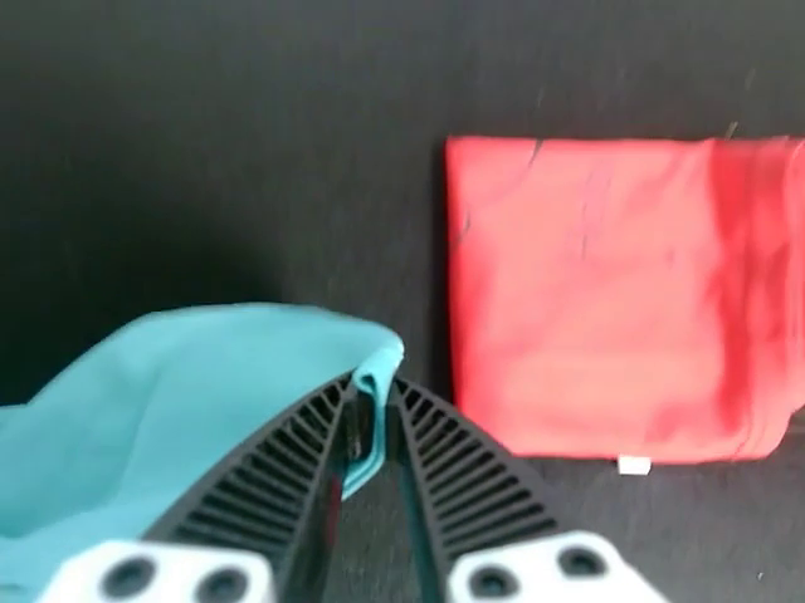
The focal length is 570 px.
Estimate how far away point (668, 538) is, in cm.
25.7
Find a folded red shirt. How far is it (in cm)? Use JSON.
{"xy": [604, 289], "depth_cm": 26.6}
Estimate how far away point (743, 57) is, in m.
0.309
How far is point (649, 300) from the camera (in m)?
0.268
